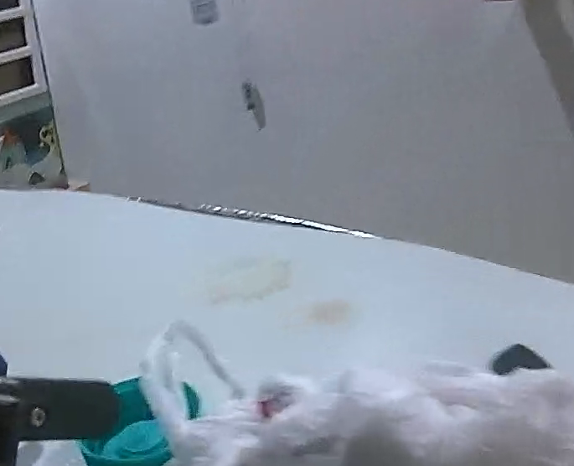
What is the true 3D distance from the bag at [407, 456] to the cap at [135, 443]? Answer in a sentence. A straight line from the bag at [407, 456] to the cap at [135, 443] would be 10.2cm long.
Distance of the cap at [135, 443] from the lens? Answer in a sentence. The range from the camera to the cap at [135, 443] is 20.9cm.
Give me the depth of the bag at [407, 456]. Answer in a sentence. The distance from the camera to the bag at [407, 456] is 16.0cm.
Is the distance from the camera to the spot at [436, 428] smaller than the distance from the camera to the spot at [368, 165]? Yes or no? Yes.
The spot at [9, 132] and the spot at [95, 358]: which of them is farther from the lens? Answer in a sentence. For the spot at [9, 132] versus the spot at [95, 358], the deeper object is the spot at [9, 132].
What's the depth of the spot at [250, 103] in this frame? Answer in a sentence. The spot at [250, 103] has a depth from the camera of 104.9cm.
